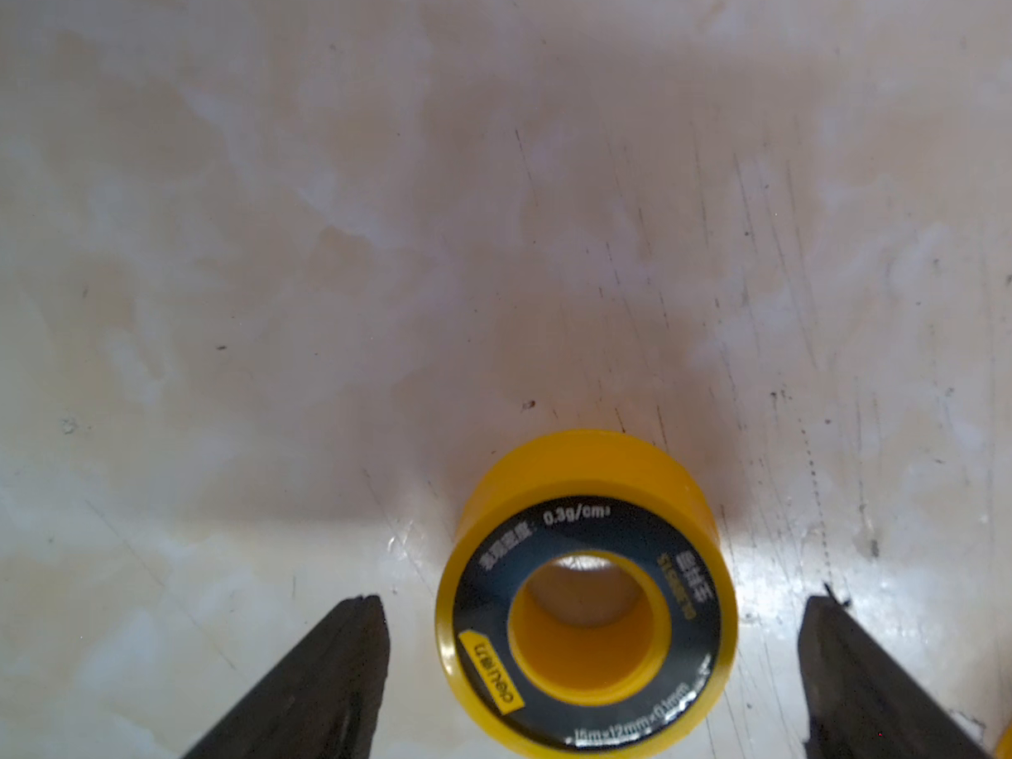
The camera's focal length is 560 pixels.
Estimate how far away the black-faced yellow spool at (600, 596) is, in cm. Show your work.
Physical span ≈ 5.1 cm
Endpoints: (437, 637), (725, 565)
Span in the image = √((725 − 437)² + (637 − 565)²) = 297 px
Depth = focal length × physical span / span in the image = 560 × 5.1 / 297 = 9.6 cm
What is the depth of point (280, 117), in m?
0.10
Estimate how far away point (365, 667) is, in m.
0.09
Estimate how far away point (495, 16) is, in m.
0.10
